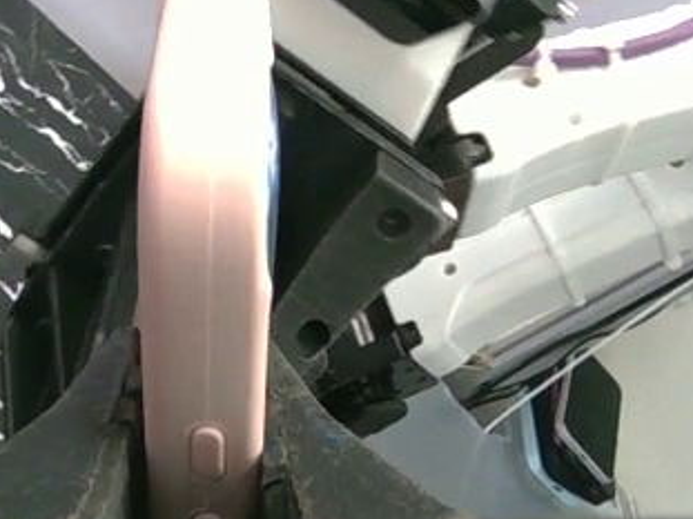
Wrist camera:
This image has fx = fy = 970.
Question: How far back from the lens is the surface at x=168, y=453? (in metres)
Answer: 0.089 m.

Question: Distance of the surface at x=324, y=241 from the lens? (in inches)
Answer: 8.6 in.

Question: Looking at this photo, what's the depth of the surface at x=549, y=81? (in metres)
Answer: 0.384 m.

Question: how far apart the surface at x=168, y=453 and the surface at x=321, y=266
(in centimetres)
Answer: 13.4 cm.

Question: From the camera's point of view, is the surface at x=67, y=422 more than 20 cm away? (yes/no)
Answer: No.

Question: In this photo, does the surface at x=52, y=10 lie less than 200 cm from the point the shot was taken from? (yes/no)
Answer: Yes.

